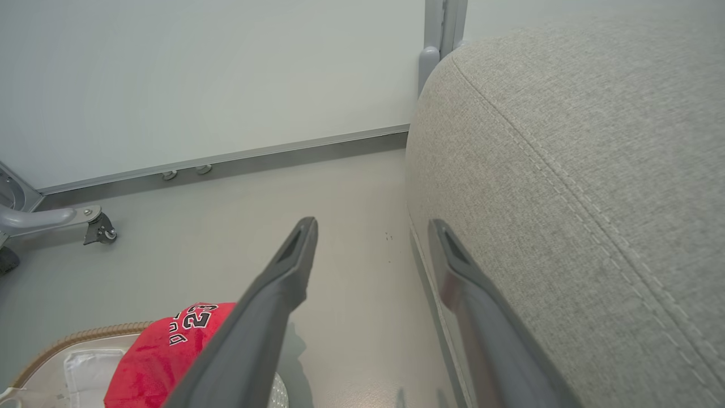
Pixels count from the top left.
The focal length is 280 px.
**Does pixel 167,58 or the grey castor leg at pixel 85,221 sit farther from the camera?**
grey castor leg at pixel 85,221

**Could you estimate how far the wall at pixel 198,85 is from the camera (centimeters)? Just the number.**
52.3

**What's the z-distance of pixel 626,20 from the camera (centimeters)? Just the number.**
22.2

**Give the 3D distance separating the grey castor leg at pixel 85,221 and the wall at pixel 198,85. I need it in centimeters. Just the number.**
37.2

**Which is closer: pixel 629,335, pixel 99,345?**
pixel 629,335

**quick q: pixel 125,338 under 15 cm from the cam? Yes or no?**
No

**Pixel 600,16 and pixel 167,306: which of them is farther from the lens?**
pixel 167,306

